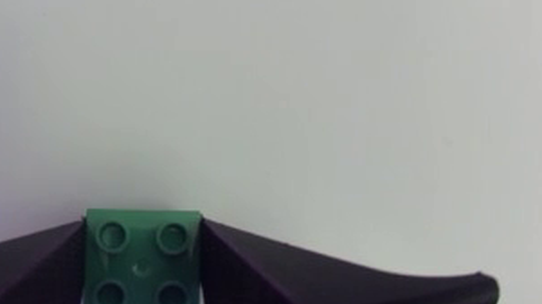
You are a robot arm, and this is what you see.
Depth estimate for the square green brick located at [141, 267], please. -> 0.098 m from the camera.
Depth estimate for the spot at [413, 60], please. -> 0.171 m from the camera.
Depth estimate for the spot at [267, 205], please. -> 0.137 m from the camera.
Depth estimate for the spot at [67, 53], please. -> 0.133 m from the camera.
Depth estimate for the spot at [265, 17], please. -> 0.158 m from the camera.
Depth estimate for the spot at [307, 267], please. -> 0.067 m from the camera.
